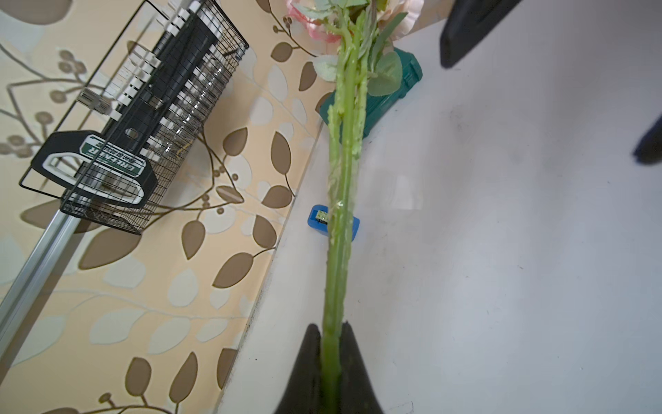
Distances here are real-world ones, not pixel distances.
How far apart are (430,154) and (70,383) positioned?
80.1 centimetres

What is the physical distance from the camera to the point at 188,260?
0.543m

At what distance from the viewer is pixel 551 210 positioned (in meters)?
0.313

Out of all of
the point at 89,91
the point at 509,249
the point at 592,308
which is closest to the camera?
the point at 592,308

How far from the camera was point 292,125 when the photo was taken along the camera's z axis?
2.300 feet

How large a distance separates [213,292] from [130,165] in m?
0.347

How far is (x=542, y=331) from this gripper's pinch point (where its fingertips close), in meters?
0.327

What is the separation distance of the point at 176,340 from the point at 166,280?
0.142 m

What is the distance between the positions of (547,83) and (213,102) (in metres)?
0.559

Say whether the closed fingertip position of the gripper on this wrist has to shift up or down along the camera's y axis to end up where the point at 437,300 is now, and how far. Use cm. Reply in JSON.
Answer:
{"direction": "down", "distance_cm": 8.6}

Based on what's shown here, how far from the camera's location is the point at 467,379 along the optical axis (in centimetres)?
30.5

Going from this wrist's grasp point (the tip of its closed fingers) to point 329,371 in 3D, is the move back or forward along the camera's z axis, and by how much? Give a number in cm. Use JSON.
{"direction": "back", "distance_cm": 2.0}

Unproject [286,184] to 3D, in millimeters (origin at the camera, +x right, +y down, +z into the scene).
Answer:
(-132, -65, 702)

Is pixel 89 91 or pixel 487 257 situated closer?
pixel 487 257

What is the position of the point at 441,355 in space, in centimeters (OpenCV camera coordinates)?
(16.0, 20.0, 33.2)

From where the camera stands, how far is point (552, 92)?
366 millimetres

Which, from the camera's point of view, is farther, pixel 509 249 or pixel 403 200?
pixel 403 200

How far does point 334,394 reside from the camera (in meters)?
0.073

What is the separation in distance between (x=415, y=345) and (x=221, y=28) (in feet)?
1.900

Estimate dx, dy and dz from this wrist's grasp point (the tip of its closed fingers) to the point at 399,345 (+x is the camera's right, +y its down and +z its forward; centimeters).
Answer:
(11.3, 15.8, 27.6)

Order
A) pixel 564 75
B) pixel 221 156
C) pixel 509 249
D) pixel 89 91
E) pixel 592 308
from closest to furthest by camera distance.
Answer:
pixel 592 308 < pixel 509 249 < pixel 564 75 < pixel 89 91 < pixel 221 156

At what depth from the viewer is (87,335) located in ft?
1.446

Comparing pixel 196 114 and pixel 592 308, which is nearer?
pixel 592 308

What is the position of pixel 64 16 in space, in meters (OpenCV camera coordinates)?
(-0.435, -0.292, 0.379)

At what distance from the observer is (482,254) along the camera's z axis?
1.130 feet

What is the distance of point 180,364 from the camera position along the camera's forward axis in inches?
21.82

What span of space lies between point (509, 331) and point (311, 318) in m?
0.350
